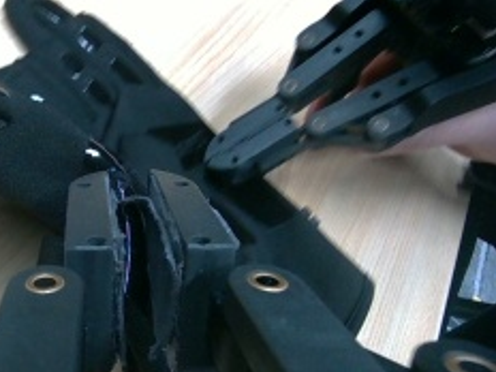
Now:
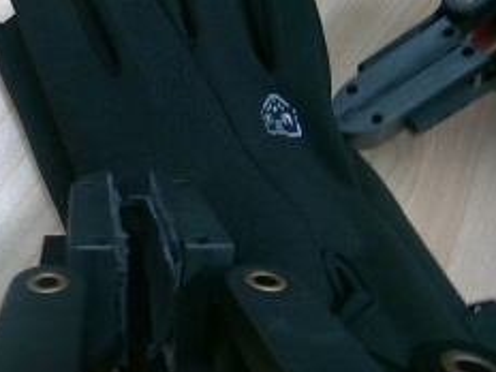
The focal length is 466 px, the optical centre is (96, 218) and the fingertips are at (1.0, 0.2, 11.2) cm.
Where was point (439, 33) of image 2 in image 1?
[273, 108]
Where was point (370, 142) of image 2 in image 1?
[231, 176]
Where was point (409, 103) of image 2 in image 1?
[254, 151]
